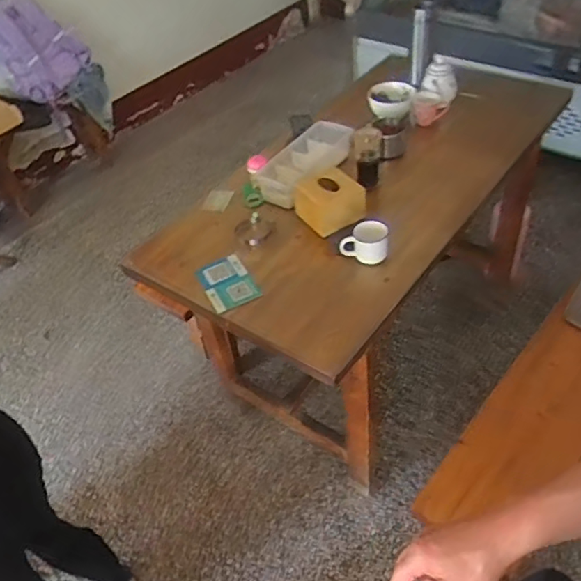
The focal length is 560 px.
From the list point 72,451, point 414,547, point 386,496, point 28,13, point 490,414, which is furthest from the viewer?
point 28,13

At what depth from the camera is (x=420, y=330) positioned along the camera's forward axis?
6.446 feet

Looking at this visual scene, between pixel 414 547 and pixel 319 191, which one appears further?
pixel 319 191

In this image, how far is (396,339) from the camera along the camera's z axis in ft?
6.353

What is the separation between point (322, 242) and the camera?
48.87 inches

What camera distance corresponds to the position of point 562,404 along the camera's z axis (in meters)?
1.243

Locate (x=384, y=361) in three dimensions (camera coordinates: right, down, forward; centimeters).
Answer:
(31.8, 24.0, 188.8)

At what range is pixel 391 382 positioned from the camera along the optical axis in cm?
184.7

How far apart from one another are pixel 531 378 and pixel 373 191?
1.907 feet

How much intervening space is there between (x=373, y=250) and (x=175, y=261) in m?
0.461

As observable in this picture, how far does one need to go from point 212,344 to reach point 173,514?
1.653ft

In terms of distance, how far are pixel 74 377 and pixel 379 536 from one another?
3.849 feet

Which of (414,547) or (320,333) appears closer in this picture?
(414,547)

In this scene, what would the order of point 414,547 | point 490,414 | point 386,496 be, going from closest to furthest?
point 414,547 → point 490,414 → point 386,496

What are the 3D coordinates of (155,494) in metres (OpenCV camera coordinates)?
(-0.397, 0.600, 1.636)

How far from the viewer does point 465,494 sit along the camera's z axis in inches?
44.08

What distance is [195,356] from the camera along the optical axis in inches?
77.51

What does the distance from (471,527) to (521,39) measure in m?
2.335

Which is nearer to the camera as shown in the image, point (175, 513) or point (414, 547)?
point (414, 547)

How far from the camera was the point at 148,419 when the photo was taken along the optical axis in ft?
6.013

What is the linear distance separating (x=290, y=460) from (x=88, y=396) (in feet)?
2.515

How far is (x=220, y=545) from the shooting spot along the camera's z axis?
1.521 metres

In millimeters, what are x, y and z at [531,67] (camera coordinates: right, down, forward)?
(1037, -958, 2428)
